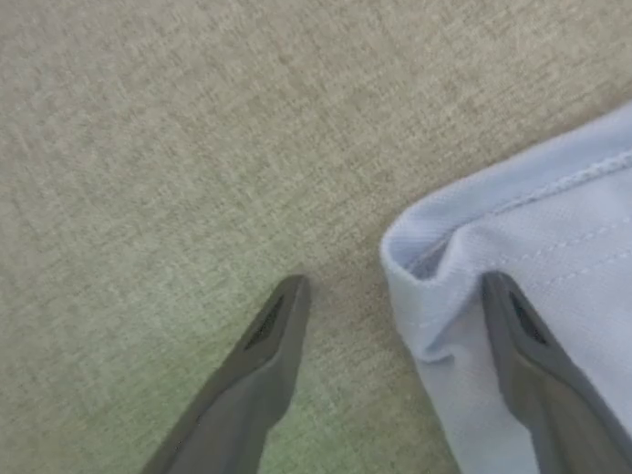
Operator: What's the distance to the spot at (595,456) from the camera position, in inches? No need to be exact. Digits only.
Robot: 2
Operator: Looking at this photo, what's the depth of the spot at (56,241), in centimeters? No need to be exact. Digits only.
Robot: 11
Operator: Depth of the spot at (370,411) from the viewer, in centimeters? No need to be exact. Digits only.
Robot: 10
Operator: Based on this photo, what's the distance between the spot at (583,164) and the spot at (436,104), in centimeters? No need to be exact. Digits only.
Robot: 4
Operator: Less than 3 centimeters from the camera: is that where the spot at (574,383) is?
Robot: No
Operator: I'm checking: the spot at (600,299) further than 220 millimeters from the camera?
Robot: No
